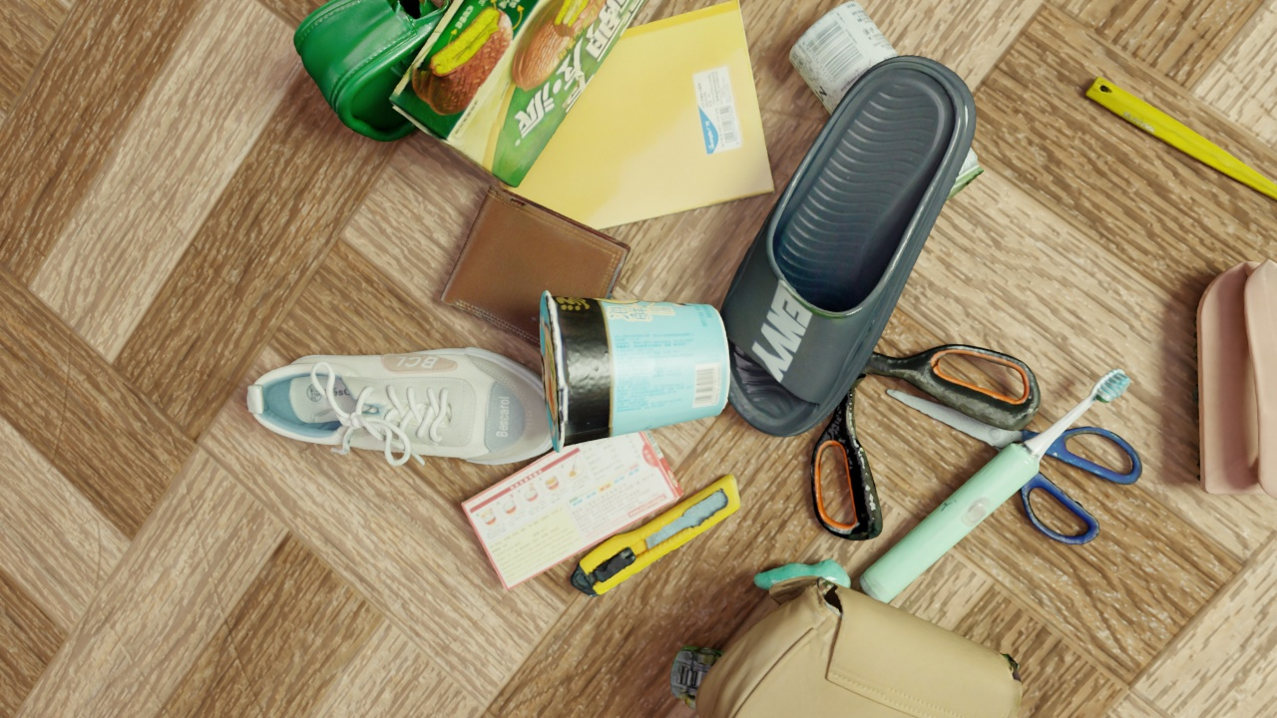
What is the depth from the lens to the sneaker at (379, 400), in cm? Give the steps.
Opposite edges: (247, 409), (546, 403)
True size parallel to the image plane ≈ 22.6 cm
Size in the image = √((546 − 247)² + (409 − 403)²) = 299 px
Focal length ≈ 920 px
Distance = focal length × true size ÷ size in the image = 920 × 22.6 ÷ 299 = 69.5 cm
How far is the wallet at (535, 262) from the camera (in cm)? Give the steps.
Opposite edges: (469, 230), (611, 295)
True size parallel to the image plane ≈ 11.7 cm
Size in the image = √((611 − 469)² + (295 − 230)²) = 156 px
Distance = focal length × true size ÷ size in the image = 920 × 11.7 ÷ 156 = 69.0 cm
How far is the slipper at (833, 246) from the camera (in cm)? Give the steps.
Opposite edges: (932, 59), (749, 424)
True size parallel to the image plane ≈ 26.4 cm
Size in the image = √((932 − 749)² + (424 − 59)²) = 408 px
Distance = focal length × true size ÷ size in the image = 920 × 26.4 ÷ 408 = 59.5 cm
